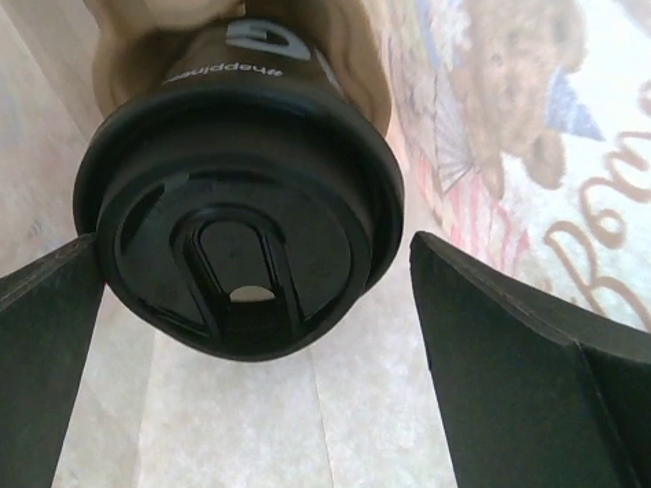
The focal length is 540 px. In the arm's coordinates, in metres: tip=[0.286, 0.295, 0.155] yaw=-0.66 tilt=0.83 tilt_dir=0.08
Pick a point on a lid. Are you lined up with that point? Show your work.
Lid: pixel (241, 205)
Spot straight below the gripper: (256, 245)
Gap right in the image ≈ -0.013 m
Gap up in the image ≈ 0.019 m
Image right, in the arm's axes = (cos(yaw), sin(yaw)) = (cos(-0.66), sin(-0.66)) = (0.790, -0.613)
Image up, in the arm's axes = (-sin(yaw), cos(yaw)) = (0.613, 0.790)
Move = gap right × image right + gap up × image up = -0.013 × (0.790, -0.613) + 0.019 × (0.613, 0.790) = (0.001, 0.023) m
Target = tip + move = (0.286, 0.295) + (0.001, 0.023) = (0.287, 0.318) m
Length of the move = √(0.001² + 0.023²) = 0.023 m
Lined up (within 0.02 m)? 0.023 ≥ 0.02, so no
